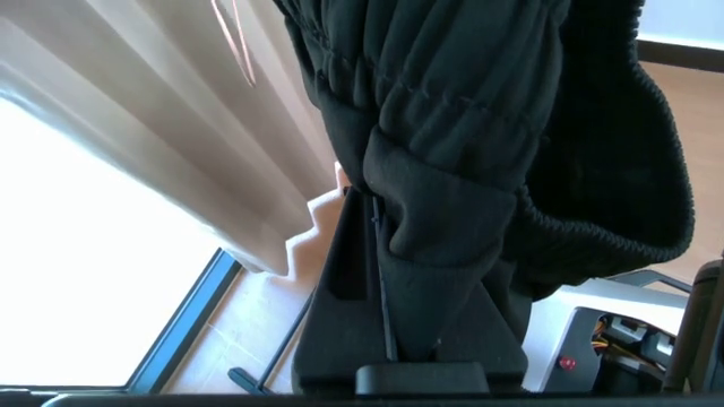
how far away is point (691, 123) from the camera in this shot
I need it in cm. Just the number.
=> 120.6
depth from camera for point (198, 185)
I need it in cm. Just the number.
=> 89.4
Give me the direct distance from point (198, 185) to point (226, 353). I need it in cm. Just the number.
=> 65.9
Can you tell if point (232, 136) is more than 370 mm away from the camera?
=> Yes.
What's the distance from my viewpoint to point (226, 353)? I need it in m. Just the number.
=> 1.247
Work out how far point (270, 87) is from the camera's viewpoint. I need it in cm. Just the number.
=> 92.0
